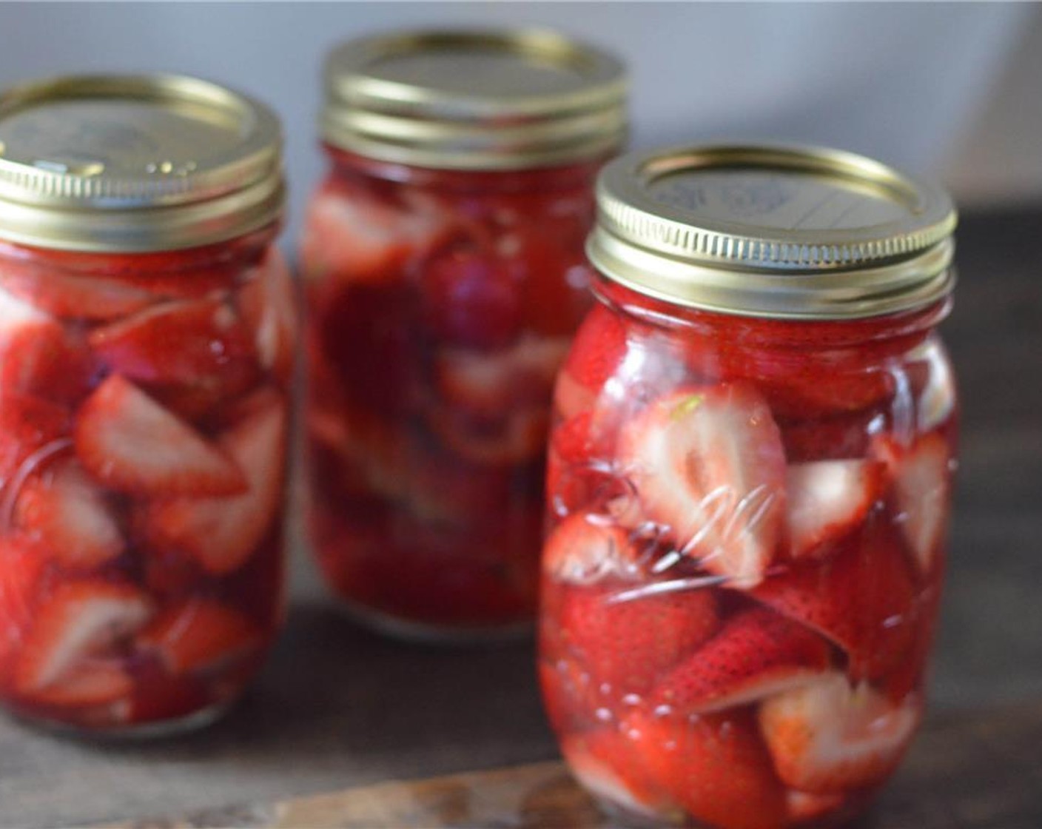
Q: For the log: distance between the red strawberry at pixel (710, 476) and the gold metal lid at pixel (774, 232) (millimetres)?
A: I'd say 48 millimetres.
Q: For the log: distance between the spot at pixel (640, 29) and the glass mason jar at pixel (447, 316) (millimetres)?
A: I'd say 198 millimetres.
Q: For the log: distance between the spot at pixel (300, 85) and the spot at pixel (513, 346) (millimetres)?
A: I'd say 183 millimetres.
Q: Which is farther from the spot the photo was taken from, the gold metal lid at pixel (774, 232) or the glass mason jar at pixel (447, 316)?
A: The glass mason jar is the more distant one.
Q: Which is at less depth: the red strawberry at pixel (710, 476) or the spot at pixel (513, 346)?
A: The red strawberry at pixel (710, 476) is nearer.
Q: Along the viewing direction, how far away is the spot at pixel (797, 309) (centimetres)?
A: The camera is 44.4 centimetres from the spot at pixel (797, 309).
